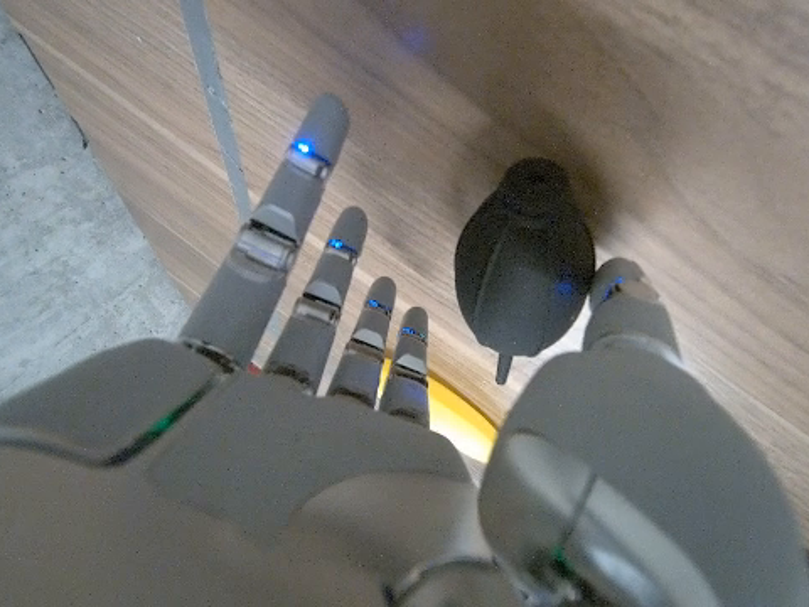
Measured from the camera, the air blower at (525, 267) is 12.0 centimetres away.
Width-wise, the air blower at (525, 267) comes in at 5.0 centimetres.
